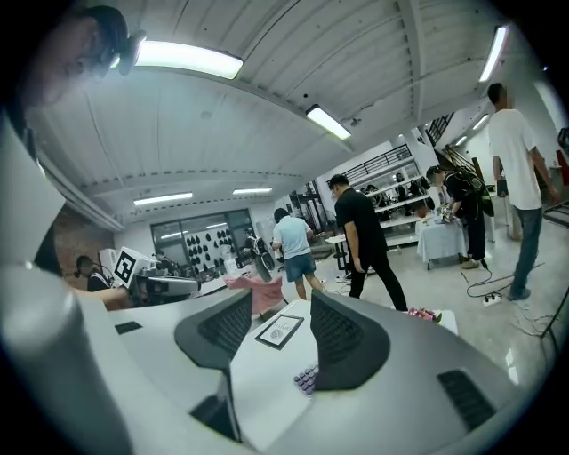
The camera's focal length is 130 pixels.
<question>Depth of the spot at pixel (299,153) from the viewer? Use a full sentence.</question>
<answer>The spot at pixel (299,153) has a depth from the camera of 3.12 m.</answer>
<question>Please report the distance between the lens and the spot at pixel (219,135). Use a full sentence.</question>
<answer>The spot at pixel (219,135) sits 1.77 m from the camera.</answer>
<question>Pick the farther one: the spot at pixel (219,283) or the spot at pixel (342,278). Use a full sentence.</question>
<answer>Between the spot at pixel (219,283) and the spot at pixel (342,278), the more distant from the lens is the spot at pixel (219,283).</answer>
<question>Depth reading at the spot at pixel (332,264)? Use a full sentence.</question>
<answer>Seen from the camera, the spot at pixel (332,264) lies at a depth of 3.43 m.</answer>
<question>How far would I have to move to get from the spot at pixel (342,278) to the spot at pixel (276,143) in a straight line? Use a full sentence.</question>
<answer>The distance separating the spot at pixel (342,278) and the spot at pixel (276,143) is roughly 3.01 m.</answer>
<question>How far is the spot at pixel (406,243) away from the spot at pixel (299,153)? Use a full sentence.</question>
<answer>The spot at pixel (406,243) and the spot at pixel (299,153) are 3.56 m apart.</answer>
